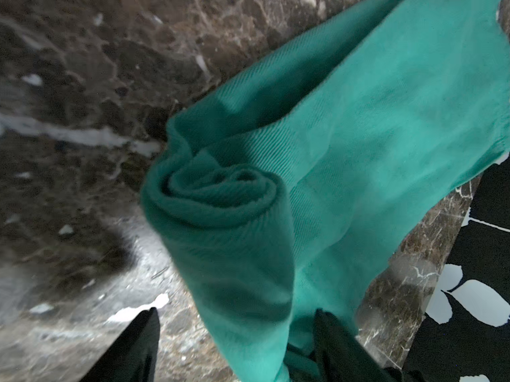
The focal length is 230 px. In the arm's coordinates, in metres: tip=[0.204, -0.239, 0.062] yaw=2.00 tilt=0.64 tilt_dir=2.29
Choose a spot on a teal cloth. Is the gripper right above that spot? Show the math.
Teal cloth: pixel (305, 164)
Spot straight below the gripper: (194, 266)
Offset right in the picture ≈ 0.055 m
Offset up in the picture ≈ 0.055 m
Picture right, in the arm's axes = (cos(yaw), sin(yaw)) = (cos(2.00), sin(2.00)) = (-0.416, 0.909)
Picture up, in the arm's axes = (-sin(yaw), cos(yaw)) = (-0.909, -0.416)
Move = offset right · picture right + offset up · picture up = 0.055 · (-0.416, 0.909) + 0.055 · (-0.909, -0.416) = (-0.073, 0.027) m
Goal = tip + move = (0.204, -0.239) + (-0.073, 0.027) = (0.131, -0.212) m
Length of the move = √((-0.073)² + 0.027²) = 0.078 m
Lined up (within 0.02 m)? 0.078 ≥ 0.02, so no
